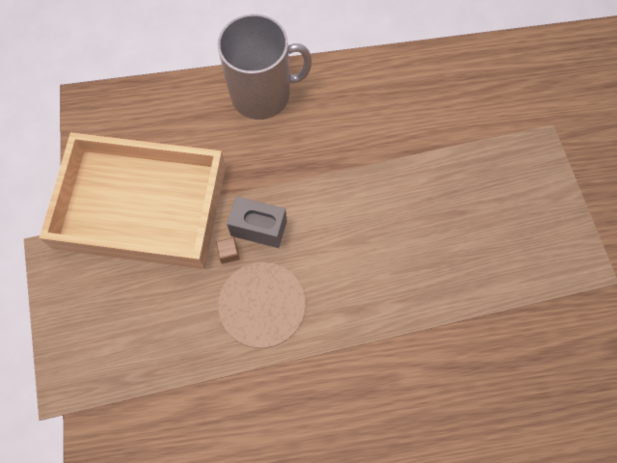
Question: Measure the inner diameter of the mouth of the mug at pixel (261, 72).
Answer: Approximately 7.6 cm.

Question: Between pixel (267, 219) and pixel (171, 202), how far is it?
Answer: Approximately 12.6 cm.

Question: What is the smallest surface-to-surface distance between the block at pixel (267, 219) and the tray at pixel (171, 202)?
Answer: Approximately 2.3 cm.

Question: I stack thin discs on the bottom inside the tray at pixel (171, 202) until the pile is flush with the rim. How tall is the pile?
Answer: Approximately 3.3 cm.

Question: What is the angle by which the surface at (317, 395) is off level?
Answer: Approximately 0 degrees.

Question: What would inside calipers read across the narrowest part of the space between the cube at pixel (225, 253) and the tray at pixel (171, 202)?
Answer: Approximately 1.0 cm.

